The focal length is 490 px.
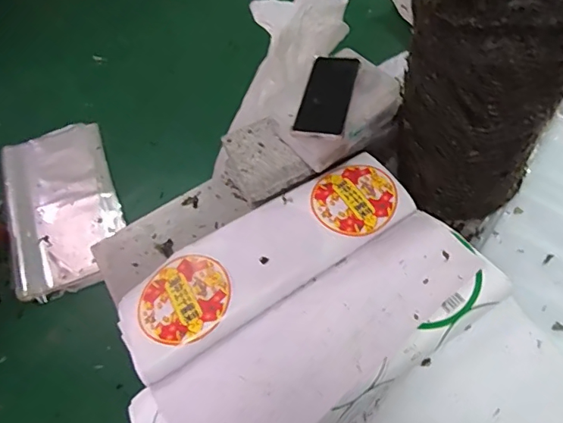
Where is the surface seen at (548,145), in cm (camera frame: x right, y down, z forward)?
(45.7, -11.2, 79.1)

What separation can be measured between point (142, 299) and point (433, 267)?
0.419 metres

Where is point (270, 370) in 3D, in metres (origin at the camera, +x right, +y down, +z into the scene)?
(-0.013, 0.210, 0.659)

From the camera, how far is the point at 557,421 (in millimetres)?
588

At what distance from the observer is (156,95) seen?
1.963 metres

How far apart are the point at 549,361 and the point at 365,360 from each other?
0.247 m

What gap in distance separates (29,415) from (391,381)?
1092 mm

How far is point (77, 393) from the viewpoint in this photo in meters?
1.346

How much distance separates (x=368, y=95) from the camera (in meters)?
0.718

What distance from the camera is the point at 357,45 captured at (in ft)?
6.388

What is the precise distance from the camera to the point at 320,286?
70.6cm

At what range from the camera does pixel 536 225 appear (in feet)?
2.381

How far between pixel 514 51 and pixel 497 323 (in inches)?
14.80

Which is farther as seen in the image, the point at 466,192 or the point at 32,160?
the point at 32,160

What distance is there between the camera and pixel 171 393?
2.202 feet

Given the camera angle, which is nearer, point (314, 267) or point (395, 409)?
point (395, 409)

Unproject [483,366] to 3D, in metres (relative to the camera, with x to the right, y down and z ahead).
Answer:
(0.270, 0.206, 0.634)

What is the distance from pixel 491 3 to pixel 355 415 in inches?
20.45

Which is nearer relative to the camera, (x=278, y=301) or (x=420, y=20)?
(x=420, y=20)

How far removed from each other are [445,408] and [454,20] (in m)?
0.474

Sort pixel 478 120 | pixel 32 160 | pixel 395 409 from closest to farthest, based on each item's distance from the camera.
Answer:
pixel 478 120 → pixel 395 409 → pixel 32 160

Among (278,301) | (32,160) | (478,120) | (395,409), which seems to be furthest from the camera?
(32,160)

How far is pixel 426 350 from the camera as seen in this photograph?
24.95 inches
